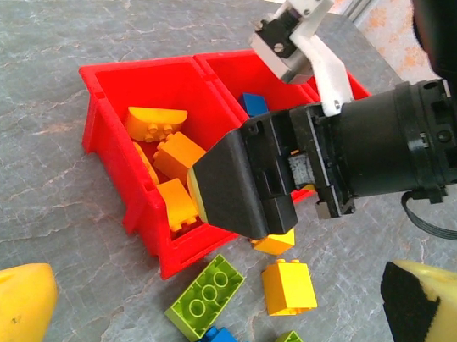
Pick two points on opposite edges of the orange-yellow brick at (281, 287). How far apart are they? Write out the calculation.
Physical span ≈ 4.3 cm
Edges: (265, 290), (311, 282)
Apparent span = √((311 − 265)² + (290 − 282)²) = 47 px
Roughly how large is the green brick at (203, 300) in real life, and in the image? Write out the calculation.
Physical span ≈ 6.6 cm
Edges: (179, 328), (234, 268)
Apparent span = √((234 − 179)² + (328 − 268)²) = 81 px
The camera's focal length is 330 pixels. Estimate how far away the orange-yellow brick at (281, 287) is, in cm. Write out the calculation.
Distance = focal length × physical span / apparent span = 330 × 4.3 / 47 = 30.2 cm
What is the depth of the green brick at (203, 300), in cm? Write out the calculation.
Distance = focal length × physical span / apparent span = 330 × 6.6 / 81 = 26.9 cm
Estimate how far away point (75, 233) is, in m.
0.274
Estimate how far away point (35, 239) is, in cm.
26.0
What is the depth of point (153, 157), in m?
0.335
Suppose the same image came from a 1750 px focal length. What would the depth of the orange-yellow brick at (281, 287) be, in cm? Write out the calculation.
Distance = focal length × physical span / apparent span = 1750 × 4.3 / 47 = 160.1 cm
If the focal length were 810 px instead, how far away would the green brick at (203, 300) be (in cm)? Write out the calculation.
Distance = focal length × physical span / apparent span = 810 × 6.6 / 81 = 66.0 cm
